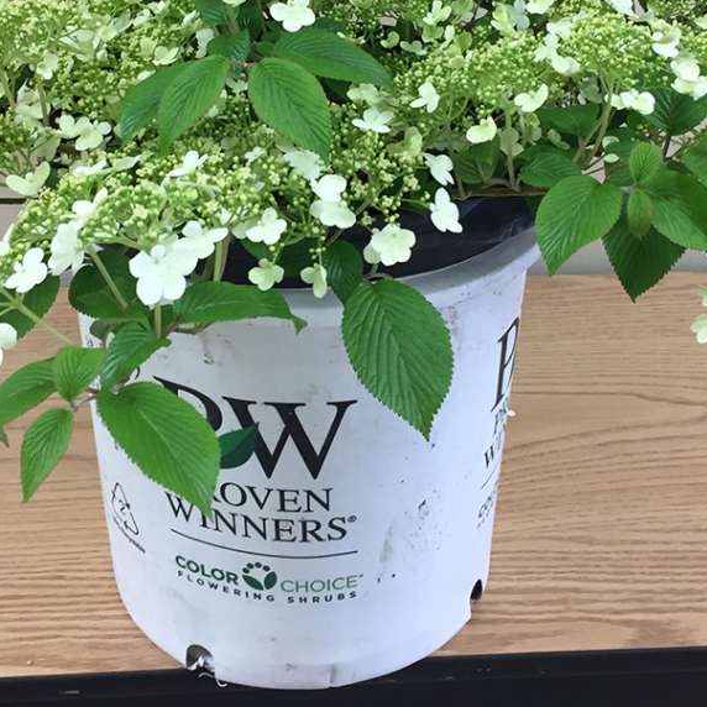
The longest measurement of the green leaf at column 399, row 349 is around 80 mm.
The span of the green leaf at column 399, row 349 from edge to edge is 51 mm.
The breadth of the white plastic nursery pot at column 323, row 495 is about 255 mm.
A string stretched from the green leaf at column 399, row 349 to the white plastic nursery pot at column 323, row 495 would measure 206 mm.
Along the camera's viewing axis, the green leaf at column 399, row 349 is 827 mm out.
